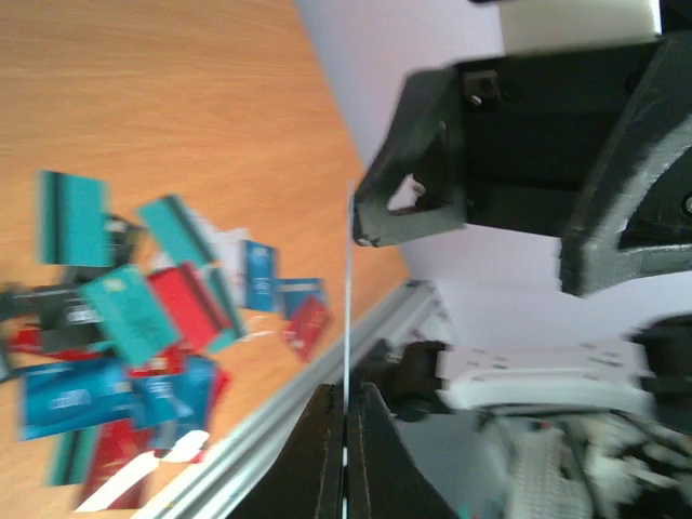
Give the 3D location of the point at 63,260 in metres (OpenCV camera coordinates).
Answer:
(-0.238, 0.003, 0.357)

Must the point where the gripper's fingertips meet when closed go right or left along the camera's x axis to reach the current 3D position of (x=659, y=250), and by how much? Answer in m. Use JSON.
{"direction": "right", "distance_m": 0.085}

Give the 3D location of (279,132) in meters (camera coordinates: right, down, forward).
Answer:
(-0.092, -0.180, 0.613)

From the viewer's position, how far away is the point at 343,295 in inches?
24.70

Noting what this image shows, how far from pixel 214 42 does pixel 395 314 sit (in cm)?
48.9

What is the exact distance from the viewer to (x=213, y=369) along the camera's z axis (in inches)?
17.16

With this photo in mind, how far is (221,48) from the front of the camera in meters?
0.567

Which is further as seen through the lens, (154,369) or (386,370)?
(386,370)

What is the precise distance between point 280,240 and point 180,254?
14.8 centimetres

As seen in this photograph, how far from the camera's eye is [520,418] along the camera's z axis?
96.9 centimetres

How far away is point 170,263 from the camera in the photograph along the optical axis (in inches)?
16.95

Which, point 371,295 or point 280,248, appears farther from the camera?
point 371,295

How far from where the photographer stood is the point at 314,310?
573 mm

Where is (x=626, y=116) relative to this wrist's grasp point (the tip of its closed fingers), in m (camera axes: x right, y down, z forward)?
(0.070, -0.069, 0.009)

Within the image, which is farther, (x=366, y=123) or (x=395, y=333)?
(x=366, y=123)

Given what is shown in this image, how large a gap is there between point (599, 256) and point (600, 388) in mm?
376

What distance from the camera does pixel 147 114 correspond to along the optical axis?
1.494 ft

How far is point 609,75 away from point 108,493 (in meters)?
0.423

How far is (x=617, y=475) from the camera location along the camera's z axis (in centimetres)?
118.5

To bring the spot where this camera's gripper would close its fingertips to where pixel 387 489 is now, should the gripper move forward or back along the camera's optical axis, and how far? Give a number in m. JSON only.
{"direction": "back", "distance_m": 0.041}

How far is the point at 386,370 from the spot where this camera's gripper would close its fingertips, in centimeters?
47.2

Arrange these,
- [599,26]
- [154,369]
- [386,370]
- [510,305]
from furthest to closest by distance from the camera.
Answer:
[510,305]
[386,370]
[154,369]
[599,26]

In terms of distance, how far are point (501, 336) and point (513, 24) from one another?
0.728 m

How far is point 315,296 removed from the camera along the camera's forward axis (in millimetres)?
582

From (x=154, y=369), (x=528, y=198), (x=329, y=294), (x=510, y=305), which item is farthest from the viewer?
(x=510, y=305)

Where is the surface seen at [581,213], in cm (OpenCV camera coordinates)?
(5.3, -0.9, 9.3)

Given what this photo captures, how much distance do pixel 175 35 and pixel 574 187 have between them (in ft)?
1.715
